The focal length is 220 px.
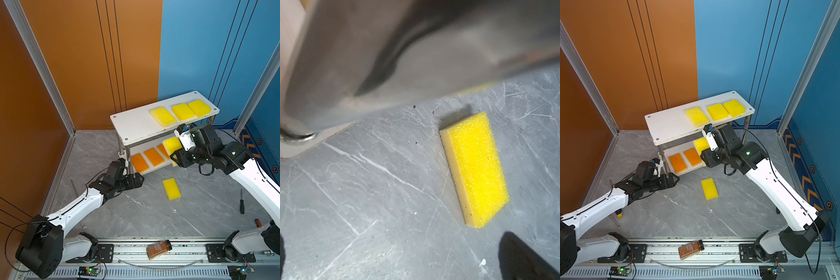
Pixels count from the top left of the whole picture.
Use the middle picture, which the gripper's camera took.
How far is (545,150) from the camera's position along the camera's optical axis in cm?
44.8

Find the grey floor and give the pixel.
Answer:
(474, 168)

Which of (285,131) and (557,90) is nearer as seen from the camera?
(285,131)

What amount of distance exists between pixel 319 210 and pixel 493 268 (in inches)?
10.02

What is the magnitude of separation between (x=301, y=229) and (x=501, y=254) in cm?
14.7

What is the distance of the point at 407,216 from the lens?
0.24 m

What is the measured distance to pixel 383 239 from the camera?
221 mm

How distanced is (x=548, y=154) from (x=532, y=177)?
0.07 m

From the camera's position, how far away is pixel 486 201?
297mm

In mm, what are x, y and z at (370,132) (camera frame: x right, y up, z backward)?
(-50, 7, -216)

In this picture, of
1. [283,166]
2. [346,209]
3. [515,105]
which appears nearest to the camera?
[283,166]

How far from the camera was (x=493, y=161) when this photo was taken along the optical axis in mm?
312

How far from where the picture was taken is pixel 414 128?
253 millimetres

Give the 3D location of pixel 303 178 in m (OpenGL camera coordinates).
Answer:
(-0.095, -0.029, -0.175)

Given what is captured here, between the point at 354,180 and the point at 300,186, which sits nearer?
the point at 300,186

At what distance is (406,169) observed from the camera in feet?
0.79

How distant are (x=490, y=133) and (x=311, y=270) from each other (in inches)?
9.81

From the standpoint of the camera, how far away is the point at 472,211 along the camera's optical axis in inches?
11.22
